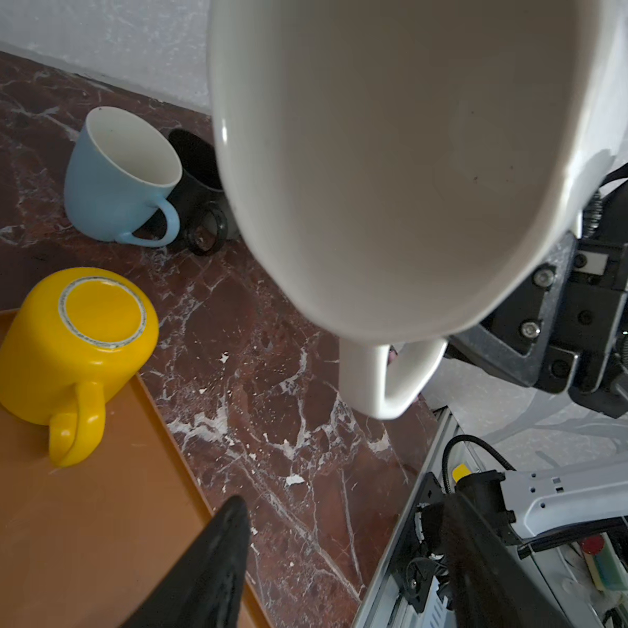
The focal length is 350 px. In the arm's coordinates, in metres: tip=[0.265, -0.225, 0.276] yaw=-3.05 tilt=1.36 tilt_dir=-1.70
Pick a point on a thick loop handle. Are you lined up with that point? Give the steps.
Thick loop handle: at (388, 397)
Spot straight below the gripper: (44, 625)
Gap right in the image ≈ -0.001 m
Gap up in the image ≈ 0.024 m
Image right, in the arm's axes = (cos(yaw), sin(yaw)) = (cos(-3.05), sin(-3.05)) = (-0.996, -0.091)
Image up, in the arm's axes = (-sin(yaw), cos(yaw)) = (0.091, -0.996)
Move = gap right * image right + gap up * image up = -0.001 * (-0.996, -0.091) + 0.024 * (0.091, -0.996) = (0.003, -0.024) m
Target = tip + move = (0.265, -0.225) + (0.003, -0.024) = (0.268, -0.249) m
Length of the move = sqrt(0.003^2 + (-0.024)^2) = 0.024 m
Lined up (within 0.02 m)? 0.024 >= 0.02, so no
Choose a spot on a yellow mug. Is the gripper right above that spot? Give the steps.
Yellow mug: at (84, 330)
Spot straight below the gripper: (44, 625)
Gap right in the image ≈ -0.070 m, ignoring height (the point only appears right of the landing spot because of the viewpoint)
Gap up in the image ≈ 0.124 m
Image right, in the arm's axes = (cos(yaw), sin(yaw)) = (cos(-3.05), sin(-3.05)) = (-0.996, -0.091)
Image up, in the arm's axes = (-sin(yaw), cos(yaw)) = (0.091, -0.996)
Move = gap right * image right + gap up * image up = -0.070 * (-0.996, -0.091) + 0.124 * (0.091, -0.996) = (0.081, -0.117) m
Target = tip + move = (0.265, -0.225) + (0.081, -0.117) = (0.346, -0.342) m
Length of the move = sqrt(0.081^2 + (-0.117)^2) = 0.142 m
Lined up (within 0.02 m)? 0.142 >= 0.02, so no
